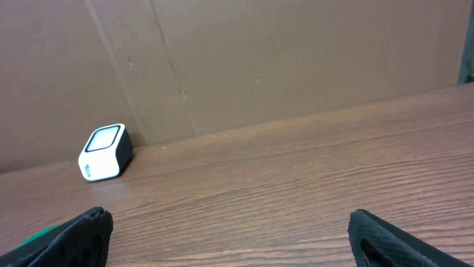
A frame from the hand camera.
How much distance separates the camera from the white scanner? Roughly 53.1cm
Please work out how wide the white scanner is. Roughly 12.4cm
